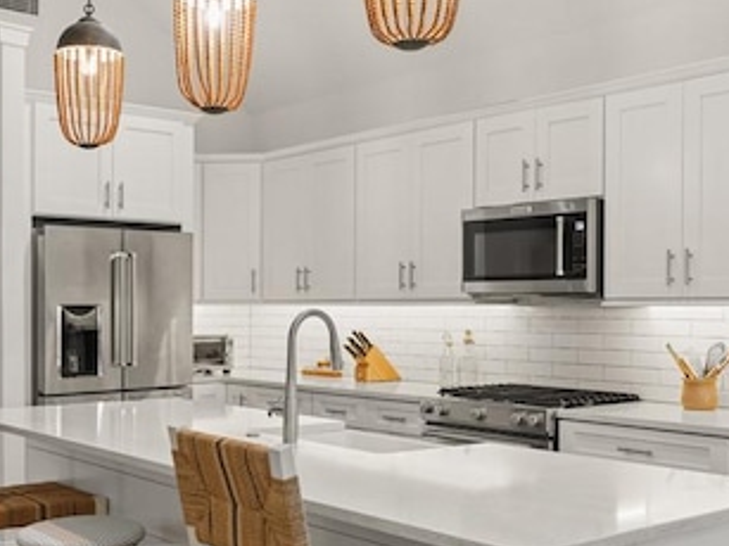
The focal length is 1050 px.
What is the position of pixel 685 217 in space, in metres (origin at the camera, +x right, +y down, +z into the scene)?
(1.32, -0.23, 4.30)

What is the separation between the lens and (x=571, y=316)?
17.0ft

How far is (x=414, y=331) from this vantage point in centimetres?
604

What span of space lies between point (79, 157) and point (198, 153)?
1.46 meters

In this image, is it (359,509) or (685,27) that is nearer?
(359,509)

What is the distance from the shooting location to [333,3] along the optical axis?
597 cm

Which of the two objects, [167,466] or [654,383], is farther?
[654,383]

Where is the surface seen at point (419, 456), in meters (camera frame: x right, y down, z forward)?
(0.14, 0.49, 2.79)

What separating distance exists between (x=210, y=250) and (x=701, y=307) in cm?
320

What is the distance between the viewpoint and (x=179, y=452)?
7.35 ft

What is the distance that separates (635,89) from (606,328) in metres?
1.17

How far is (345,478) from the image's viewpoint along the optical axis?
8.06ft

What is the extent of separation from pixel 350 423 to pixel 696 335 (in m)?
1.85

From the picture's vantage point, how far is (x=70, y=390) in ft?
17.9

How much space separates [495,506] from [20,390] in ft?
12.5

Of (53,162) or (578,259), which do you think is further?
(53,162)

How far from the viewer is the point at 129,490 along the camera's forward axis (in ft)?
11.7

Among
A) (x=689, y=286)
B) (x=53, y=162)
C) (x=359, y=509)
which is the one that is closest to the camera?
(x=359, y=509)

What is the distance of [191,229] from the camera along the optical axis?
20.3 ft

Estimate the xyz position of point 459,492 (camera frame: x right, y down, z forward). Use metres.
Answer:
(0.21, 0.48, 2.30)

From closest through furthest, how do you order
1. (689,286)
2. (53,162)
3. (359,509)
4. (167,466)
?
(359,509), (167,466), (689,286), (53,162)

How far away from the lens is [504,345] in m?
5.52

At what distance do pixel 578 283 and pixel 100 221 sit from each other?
2731mm
